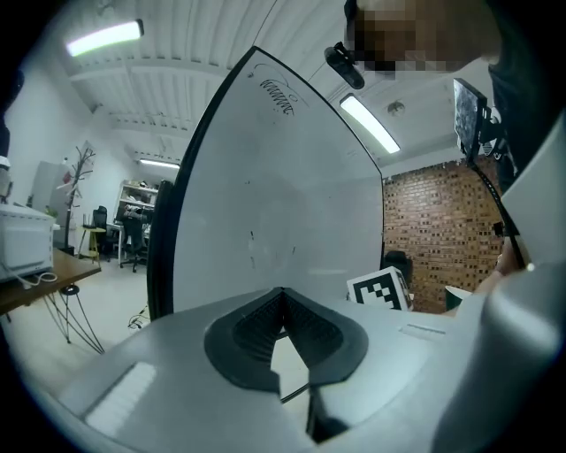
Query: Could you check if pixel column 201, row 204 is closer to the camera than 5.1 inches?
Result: No.
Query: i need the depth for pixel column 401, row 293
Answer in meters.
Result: 0.12 meters.
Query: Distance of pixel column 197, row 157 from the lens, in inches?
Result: 8 inches.
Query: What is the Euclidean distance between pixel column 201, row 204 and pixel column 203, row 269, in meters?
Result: 0.11 meters.
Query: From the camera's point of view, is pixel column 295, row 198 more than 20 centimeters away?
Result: Yes.
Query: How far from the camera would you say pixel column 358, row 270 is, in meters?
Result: 0.60 meters.
